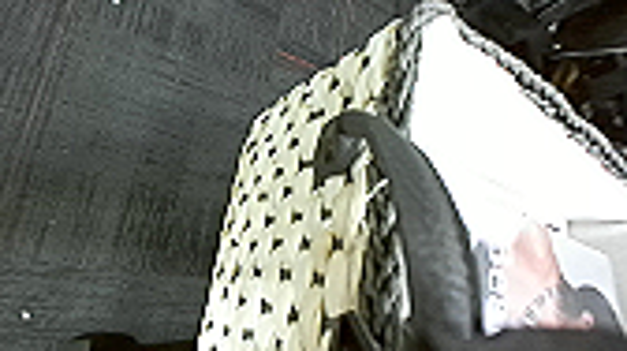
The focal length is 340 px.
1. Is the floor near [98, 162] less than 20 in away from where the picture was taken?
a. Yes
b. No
b
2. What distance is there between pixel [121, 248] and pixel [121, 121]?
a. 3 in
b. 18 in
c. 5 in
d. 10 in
d
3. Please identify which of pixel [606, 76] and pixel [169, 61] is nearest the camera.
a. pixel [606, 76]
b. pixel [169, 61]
b
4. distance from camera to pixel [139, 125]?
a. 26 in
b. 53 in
a
